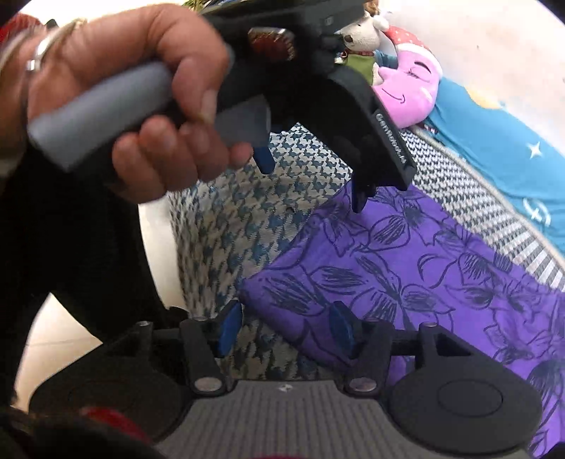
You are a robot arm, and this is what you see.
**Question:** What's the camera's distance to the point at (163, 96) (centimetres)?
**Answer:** 8.7 cm

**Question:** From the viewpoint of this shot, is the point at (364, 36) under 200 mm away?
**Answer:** no

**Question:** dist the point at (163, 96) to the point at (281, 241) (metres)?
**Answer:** 0.145 m

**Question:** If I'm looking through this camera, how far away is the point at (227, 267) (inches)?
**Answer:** 7.9 in

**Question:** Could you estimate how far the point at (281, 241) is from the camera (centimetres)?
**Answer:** 21.1 cm

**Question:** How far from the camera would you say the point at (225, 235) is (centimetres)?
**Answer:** 22.0 cm

